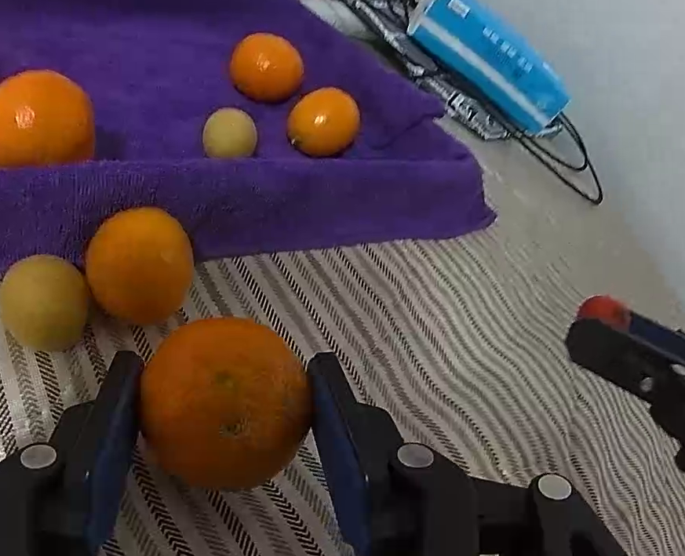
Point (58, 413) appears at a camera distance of 111 millimetres.
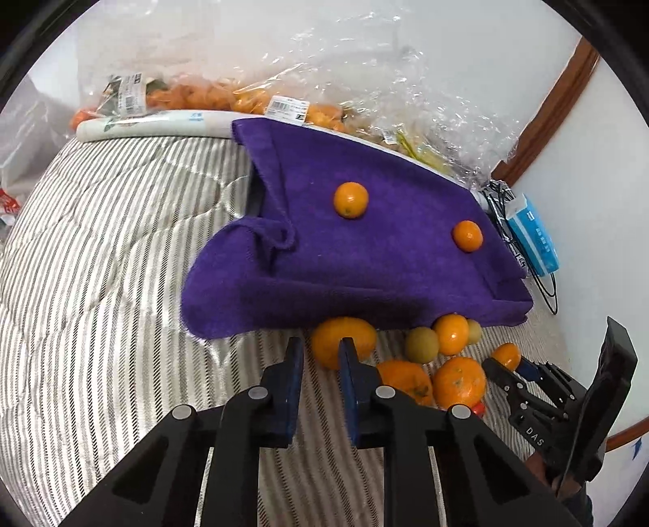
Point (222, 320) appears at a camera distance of 130 millimetres.
